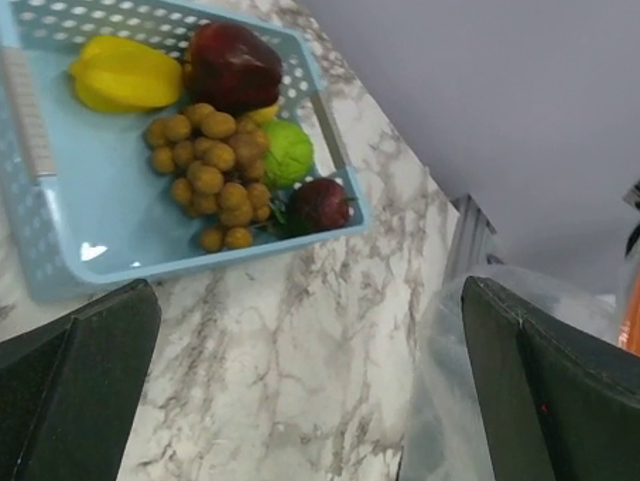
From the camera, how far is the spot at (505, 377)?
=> In camera coordinates, the spot at (505, 377) has a depth of 116 mm.
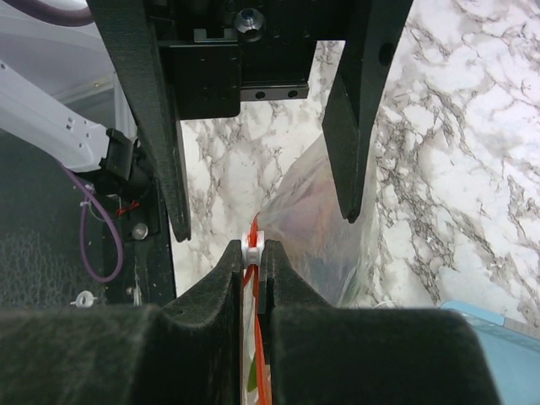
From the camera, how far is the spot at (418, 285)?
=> In camera coordinates, the spot at (418, 285) has a depth of 463 mm.
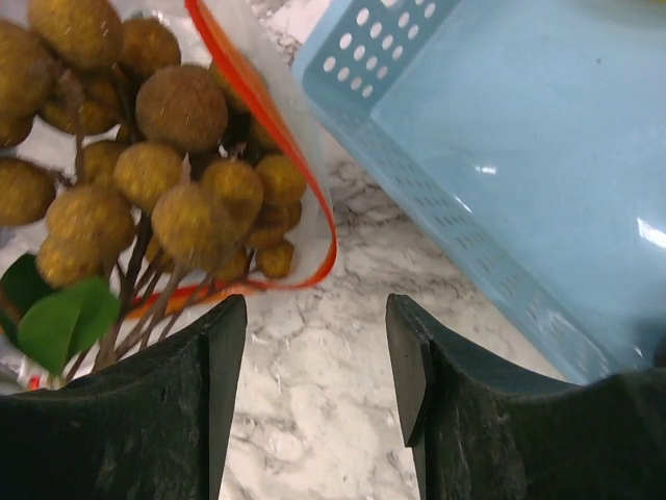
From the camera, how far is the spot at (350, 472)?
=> In camera coordinates, the spot at (350, 472) has a depth of 318 mm.
